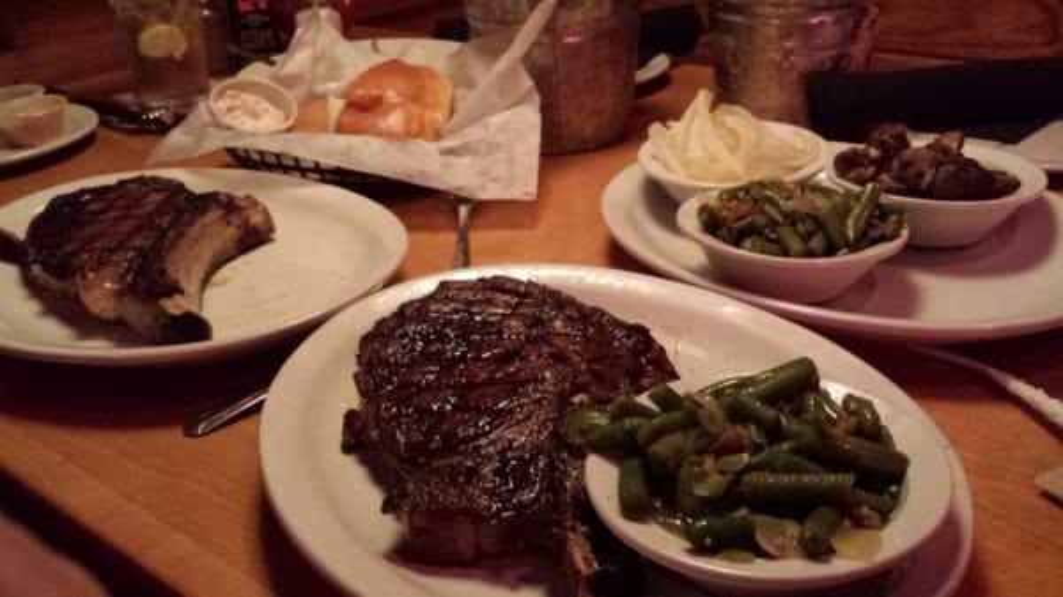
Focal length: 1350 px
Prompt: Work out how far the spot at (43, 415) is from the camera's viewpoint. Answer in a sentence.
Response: The spot at (43, 415) has a depth from the camera of 26.9 in.

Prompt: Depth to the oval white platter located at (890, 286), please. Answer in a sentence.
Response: The camera's distance to the oval white platter located at (890, 286) comes out to 29.5 in.

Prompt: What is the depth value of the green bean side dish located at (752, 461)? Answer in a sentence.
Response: The photo places the green bean side dish located at (752, 461) at a depth of 20.7 in.

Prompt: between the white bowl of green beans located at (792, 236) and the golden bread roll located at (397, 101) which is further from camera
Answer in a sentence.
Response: Of the white bowl of green beans located at (792, 236) and the golden bread roll located at (397, 101), the more remote from the camera is the golden bread roll.

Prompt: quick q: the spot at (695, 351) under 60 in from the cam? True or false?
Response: True

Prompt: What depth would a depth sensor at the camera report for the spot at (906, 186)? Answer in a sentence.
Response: The spot at (906, 186) appears at a camera distance of 30.2 in.

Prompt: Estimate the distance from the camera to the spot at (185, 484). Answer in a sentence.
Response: In camera coordinates, the spot at (185, 484) has a depth of 24.9 in.

